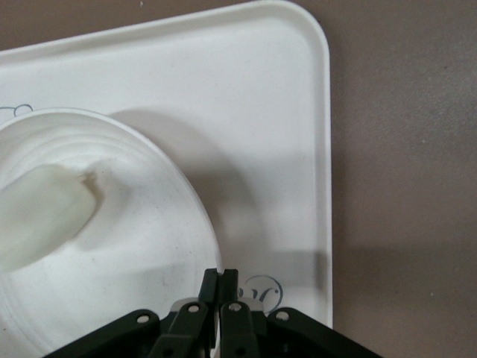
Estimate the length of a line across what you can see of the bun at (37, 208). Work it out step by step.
True size: about 4.7 cm
Endpoints: (18, 179), (60, 245)
Apparent size = sqrt((60 - 18)^2 + (245 - 179)^2) = 78 px
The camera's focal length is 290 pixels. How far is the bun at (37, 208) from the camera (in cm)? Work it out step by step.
Depth = focal length * true size / apparent size = 290 * 4.7 / 78 = 17.5 cm
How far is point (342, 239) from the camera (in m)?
0.164
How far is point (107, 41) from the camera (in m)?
0.185
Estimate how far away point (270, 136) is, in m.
0.167
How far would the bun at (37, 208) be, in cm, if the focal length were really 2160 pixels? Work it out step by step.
Depth = focal length * true size / apparent size = 2160 * 4.7 / 78 = 130.2 cm
